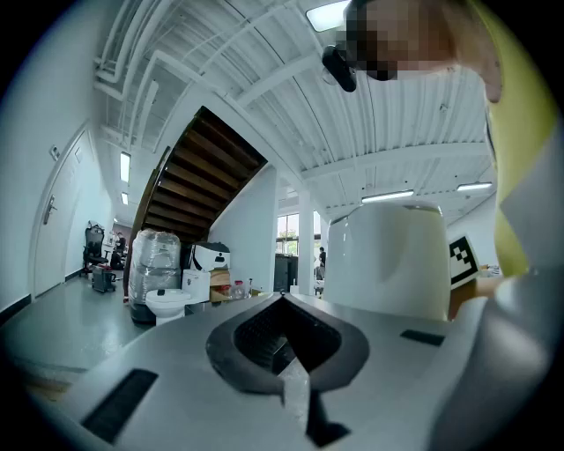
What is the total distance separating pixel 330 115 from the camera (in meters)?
1.387

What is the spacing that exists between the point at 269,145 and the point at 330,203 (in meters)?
2.696

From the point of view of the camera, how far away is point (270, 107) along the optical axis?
1.348 m

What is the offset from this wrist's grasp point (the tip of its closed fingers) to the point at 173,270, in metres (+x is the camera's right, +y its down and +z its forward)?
(-1.363, 0.502, 1.239)

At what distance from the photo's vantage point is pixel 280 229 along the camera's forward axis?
5.338 metres

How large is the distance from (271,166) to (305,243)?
155.5cm

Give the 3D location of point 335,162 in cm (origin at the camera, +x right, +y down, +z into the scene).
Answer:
(97.3, -116.4, 218.1)

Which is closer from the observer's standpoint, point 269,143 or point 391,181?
point 269,143

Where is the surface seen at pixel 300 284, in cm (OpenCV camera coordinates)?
(33.9, 106.2, 232.3)

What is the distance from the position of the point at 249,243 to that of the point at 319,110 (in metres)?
2.123

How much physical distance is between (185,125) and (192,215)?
1667 millimetres

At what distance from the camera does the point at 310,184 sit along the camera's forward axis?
280.9 centimetres

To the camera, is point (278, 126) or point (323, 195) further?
point (323, 195)

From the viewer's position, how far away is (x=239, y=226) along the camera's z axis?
2292 mm

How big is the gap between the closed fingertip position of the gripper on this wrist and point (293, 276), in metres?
2.525

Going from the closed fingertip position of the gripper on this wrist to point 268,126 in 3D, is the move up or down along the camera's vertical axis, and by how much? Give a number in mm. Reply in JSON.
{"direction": "up", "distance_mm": 1445}

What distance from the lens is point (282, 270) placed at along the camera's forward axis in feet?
7.267

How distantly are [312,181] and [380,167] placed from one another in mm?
1435

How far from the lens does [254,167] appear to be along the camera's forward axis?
219.2cm

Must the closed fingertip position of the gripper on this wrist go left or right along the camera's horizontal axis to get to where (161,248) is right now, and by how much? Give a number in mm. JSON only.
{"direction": "left", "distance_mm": 1436}

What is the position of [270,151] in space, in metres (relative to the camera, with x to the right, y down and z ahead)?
(-0.168, -1.106, 1.788)

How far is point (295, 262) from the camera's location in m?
2.594

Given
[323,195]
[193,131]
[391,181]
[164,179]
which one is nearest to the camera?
[193,131]

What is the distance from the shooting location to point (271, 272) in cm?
174.9

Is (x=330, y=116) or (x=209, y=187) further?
(x=209, y=187)

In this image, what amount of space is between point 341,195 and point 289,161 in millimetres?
1884

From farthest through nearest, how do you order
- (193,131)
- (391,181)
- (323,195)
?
(323,195) > (391,181) > (193,131)
